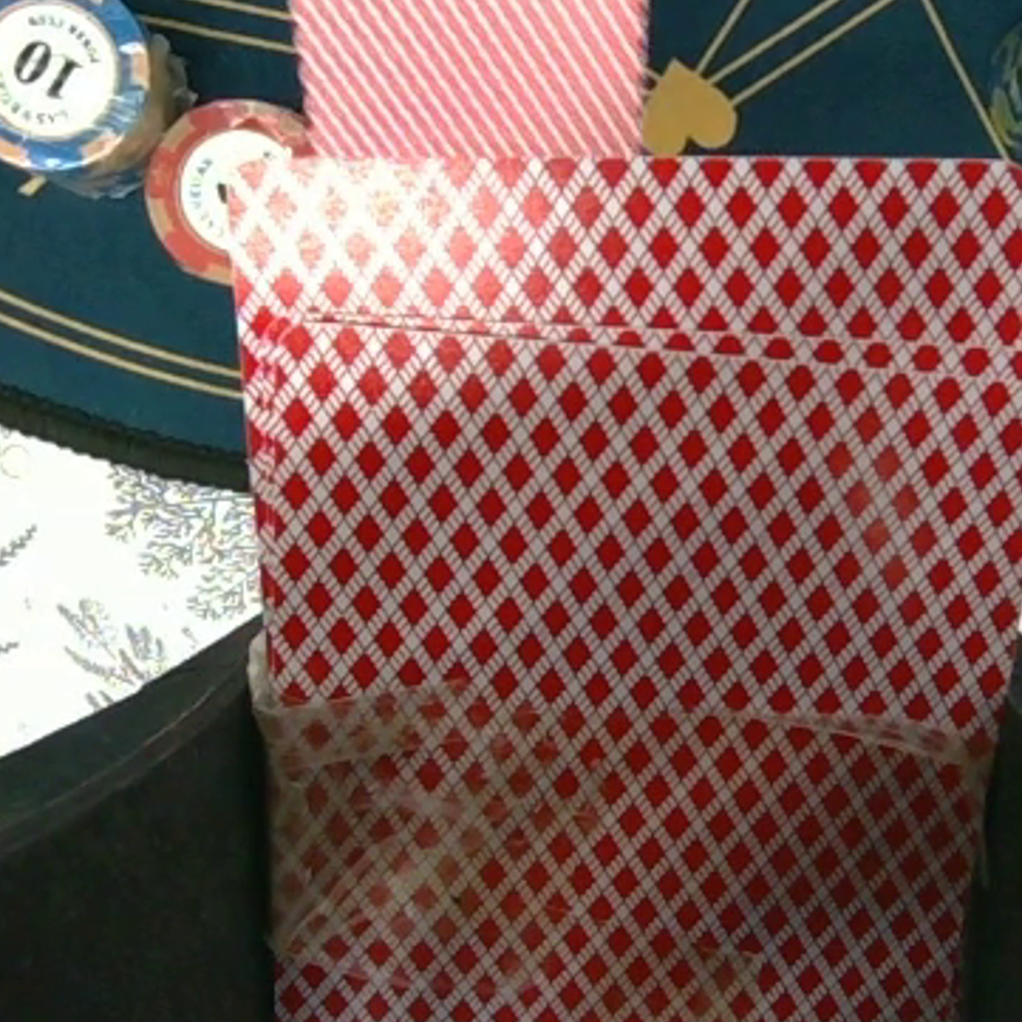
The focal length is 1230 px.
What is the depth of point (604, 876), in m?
0.106
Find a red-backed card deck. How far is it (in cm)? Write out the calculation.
Pixel: (649, 411)
Opposite edges: (267, 636), (1014, 636)
Apparent size = 1014 - 267 = 747 px
Physical size ≈ 6.2 cm
Depth = focal length · physical size / apparent size = 1230 · 6.2 / 747 = 10.2 cm
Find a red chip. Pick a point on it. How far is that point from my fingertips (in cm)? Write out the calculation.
Where the fingertips would meet: pixel (624, 606), depth ≈ 14.9 cm
Red chip: pixel (225, 137), depth ≈ 26.2 cm
Ahead = object depth - fingertip depth = 26.2 - 14.9 = 11.3 cm
Right of the fingertips ≈ -8.7 cm
Down from the fingertips ≈ -8.7 cm
Straight-line distance = √(ahead² + right² + down²) = √(11.3² + (-8.7)² + (-8.7)²) = 16.7 cm
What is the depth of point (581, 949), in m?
0.107
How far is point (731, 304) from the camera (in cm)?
9.8
